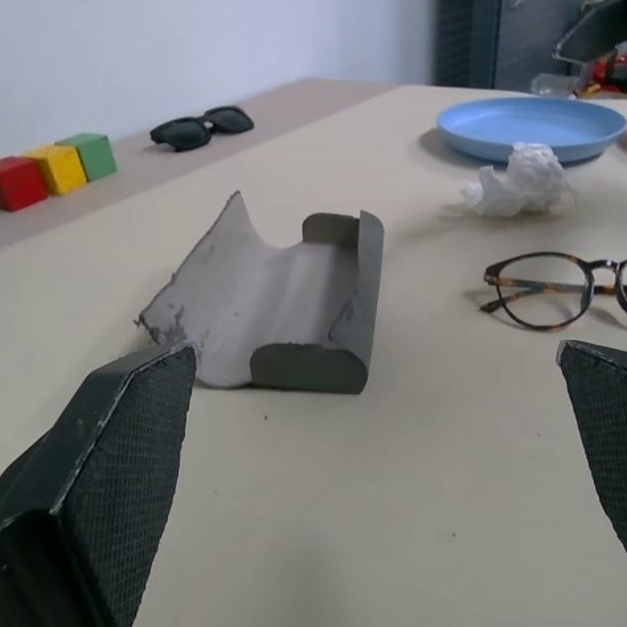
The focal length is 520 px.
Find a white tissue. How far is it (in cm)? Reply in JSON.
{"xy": [533, 187], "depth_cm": 38.5}
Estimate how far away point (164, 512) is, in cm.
8.3
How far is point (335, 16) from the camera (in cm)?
92.6
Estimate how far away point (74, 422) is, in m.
0.067
